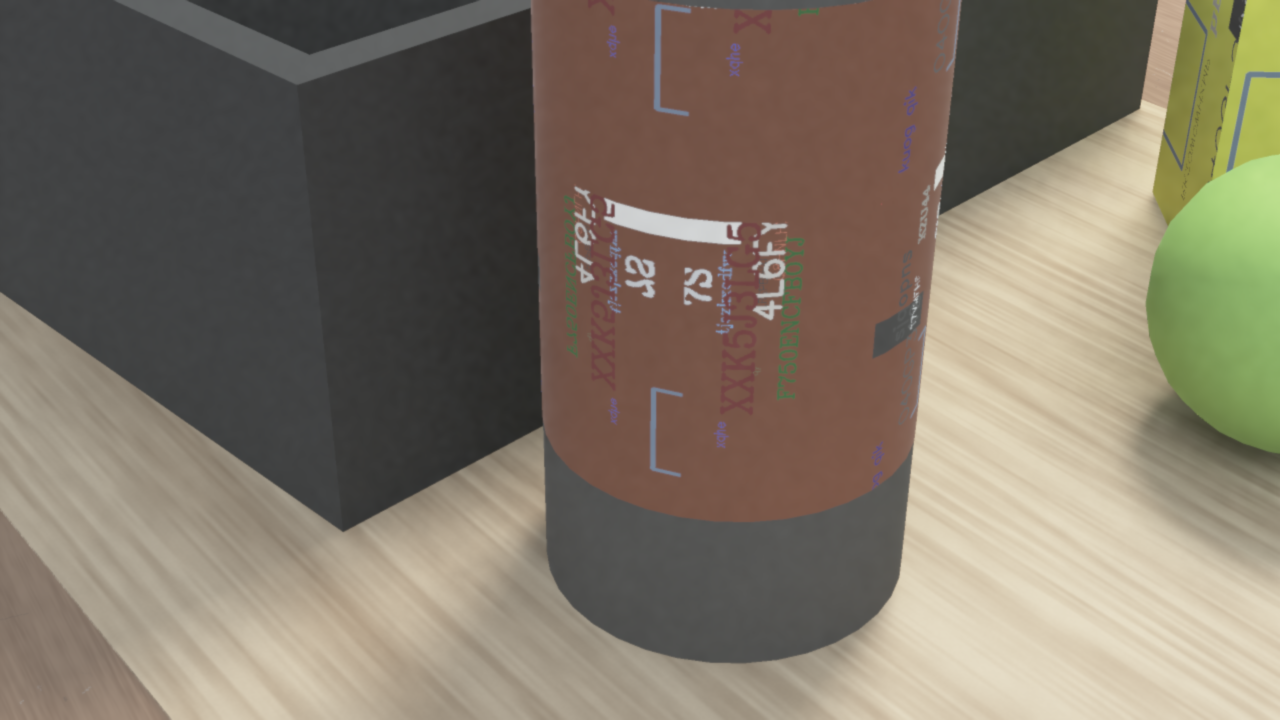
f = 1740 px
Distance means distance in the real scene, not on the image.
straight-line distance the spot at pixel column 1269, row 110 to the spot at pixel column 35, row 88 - 354 mm
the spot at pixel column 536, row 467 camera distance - 462 mm
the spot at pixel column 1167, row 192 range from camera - 584 mm
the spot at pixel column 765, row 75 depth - 322 mm
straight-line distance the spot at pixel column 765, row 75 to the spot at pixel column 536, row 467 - 170 mm
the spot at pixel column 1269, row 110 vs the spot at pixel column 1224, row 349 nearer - the spot at pixel column 1224, row 349
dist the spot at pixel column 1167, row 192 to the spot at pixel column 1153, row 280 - 133 mm
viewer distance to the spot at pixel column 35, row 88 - 468 mm
